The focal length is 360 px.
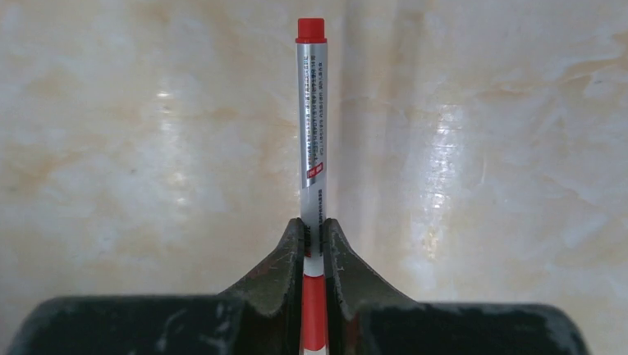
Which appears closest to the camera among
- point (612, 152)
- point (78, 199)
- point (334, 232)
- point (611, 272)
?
point (334, 232)

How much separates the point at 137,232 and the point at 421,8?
0.204 m

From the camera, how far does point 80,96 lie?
0.649 ft

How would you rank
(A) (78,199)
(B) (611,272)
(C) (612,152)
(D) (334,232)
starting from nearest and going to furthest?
(D) (334,232) < (C) (612,152) < (B) (611,272) < (A) (78,199)

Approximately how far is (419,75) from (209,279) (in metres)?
0.174

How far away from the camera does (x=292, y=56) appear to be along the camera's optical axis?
173 millimetres

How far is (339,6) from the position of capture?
16.2cm

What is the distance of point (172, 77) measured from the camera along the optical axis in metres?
0.186

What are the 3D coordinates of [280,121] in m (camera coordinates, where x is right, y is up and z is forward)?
(-0.017, 0.029, 0.185)

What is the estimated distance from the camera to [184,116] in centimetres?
19.3

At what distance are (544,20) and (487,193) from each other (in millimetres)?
85

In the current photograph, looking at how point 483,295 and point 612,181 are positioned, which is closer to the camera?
point 612,181

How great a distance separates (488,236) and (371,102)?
0.319 feet

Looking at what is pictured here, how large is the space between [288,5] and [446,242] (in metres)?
0.148

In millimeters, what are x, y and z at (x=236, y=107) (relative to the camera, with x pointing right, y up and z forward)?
(-40, 36, 186)

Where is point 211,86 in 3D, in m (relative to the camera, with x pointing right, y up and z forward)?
(-0.053, 0.047, 0.184)

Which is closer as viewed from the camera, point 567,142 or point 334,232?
point 334,232

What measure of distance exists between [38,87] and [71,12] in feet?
0.157

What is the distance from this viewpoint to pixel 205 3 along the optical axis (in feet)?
0.560

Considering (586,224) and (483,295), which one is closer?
(586,224)

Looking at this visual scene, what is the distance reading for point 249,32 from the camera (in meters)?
0.172

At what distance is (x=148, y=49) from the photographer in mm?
183

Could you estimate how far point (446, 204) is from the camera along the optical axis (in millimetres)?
187
